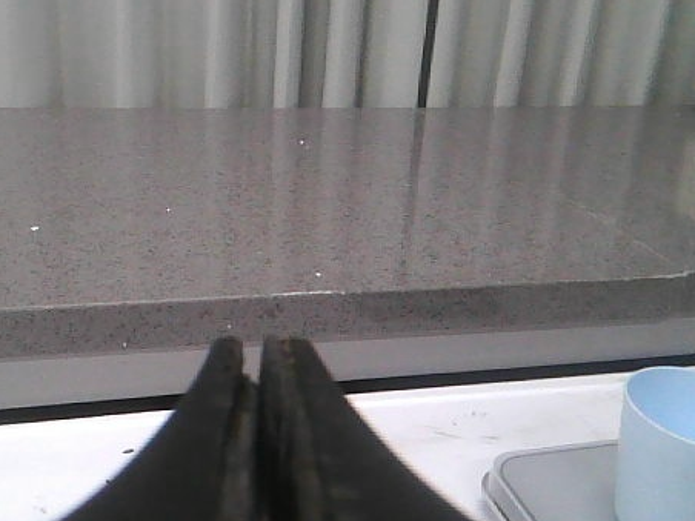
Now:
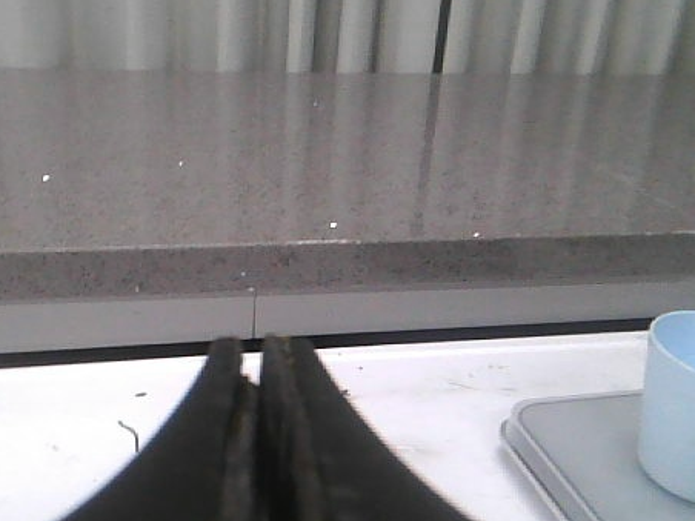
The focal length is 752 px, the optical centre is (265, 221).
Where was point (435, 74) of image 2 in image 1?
[420, 109]
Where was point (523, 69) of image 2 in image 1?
[506, 103]
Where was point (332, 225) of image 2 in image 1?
[317, 274]
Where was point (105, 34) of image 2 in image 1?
[93, 73]
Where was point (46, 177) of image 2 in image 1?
[35, 228]
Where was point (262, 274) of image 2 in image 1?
[248, 326]
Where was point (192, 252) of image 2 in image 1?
[179, 307]
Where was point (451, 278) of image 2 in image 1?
[434, 326]
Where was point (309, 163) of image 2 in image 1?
[295, 208]
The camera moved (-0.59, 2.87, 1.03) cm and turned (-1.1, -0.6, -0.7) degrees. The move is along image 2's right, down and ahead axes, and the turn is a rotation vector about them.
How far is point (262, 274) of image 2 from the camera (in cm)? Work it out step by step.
Match in image 1: (248, 326)
Lens distortion: small
Without the rotation = (248, 326) rotated by (1.1, 0.6, 0.7) degrees = (255, 311)
Disparity in y = 311 − 274 = 37 px
Pixels from centre = 311 − 221 = 90 px
Depth = (focal length × move down − pixels from centre × move ahead) ÷ disparity = (752 × 2.87 − 90 × 1.03) ÷ 37 = (2158.24 − 92.7) ÷ 37 = 2065.54 ÷ 37 = 55.8 cm
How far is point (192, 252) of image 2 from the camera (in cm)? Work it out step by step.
Match in image 1: (179, 307)
Lens distortion: small
Without the rotation = (179, 307) rotated by (1.1, 0.6, 0.7) degrees = (186, 291)
Disparity in y = 291 − 252 = 39 px
Pixels from centre = 291 − 221 = 70 px
Depth = (focal length × move down − pixels from centre × move ahead) ÷ disparity = (752 × 2.87 − 70 × 1.03) ÷ 39 = (2158.24 − 72.1) ÷ 39 = 2086.14 ÷ 39 = 53.5 cm
